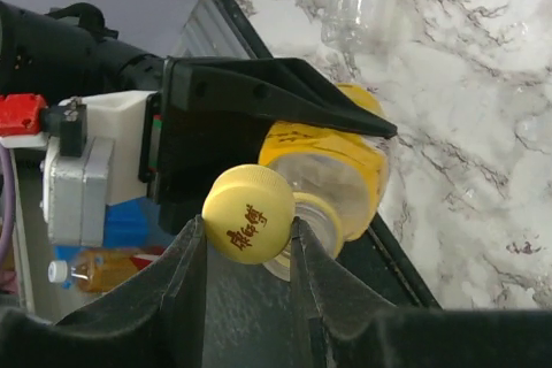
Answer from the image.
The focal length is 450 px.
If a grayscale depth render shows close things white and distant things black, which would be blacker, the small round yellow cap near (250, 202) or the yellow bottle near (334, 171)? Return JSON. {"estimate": "the yellow bottle"}
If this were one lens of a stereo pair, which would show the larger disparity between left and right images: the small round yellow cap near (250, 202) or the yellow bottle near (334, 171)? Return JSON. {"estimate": "the small round yellow cap"}
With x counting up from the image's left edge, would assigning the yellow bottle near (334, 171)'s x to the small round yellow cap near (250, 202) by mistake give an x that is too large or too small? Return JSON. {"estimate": "too large"}
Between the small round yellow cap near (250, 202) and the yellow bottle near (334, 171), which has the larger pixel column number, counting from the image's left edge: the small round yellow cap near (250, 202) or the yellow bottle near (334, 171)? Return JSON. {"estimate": "the yellow bottle"}
